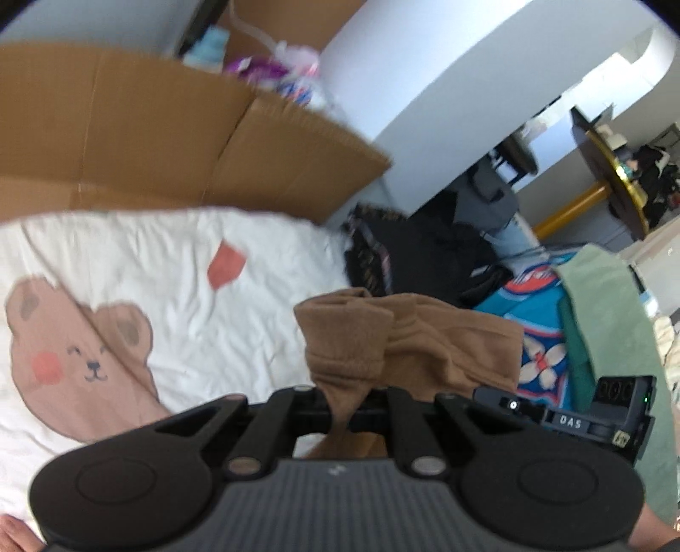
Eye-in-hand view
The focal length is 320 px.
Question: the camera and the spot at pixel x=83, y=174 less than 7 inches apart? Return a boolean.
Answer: false

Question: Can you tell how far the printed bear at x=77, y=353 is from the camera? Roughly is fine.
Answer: Somewhere near 10 inches.

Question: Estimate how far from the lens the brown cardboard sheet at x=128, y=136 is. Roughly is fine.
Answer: Close to 13 inches.

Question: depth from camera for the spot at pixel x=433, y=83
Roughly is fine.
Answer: Roughly 15 inches from the viewpoint.

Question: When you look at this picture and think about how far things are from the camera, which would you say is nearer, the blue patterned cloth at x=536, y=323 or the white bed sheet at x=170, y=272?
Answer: The white bed sheet is closer.

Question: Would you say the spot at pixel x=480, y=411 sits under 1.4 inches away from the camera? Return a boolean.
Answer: false

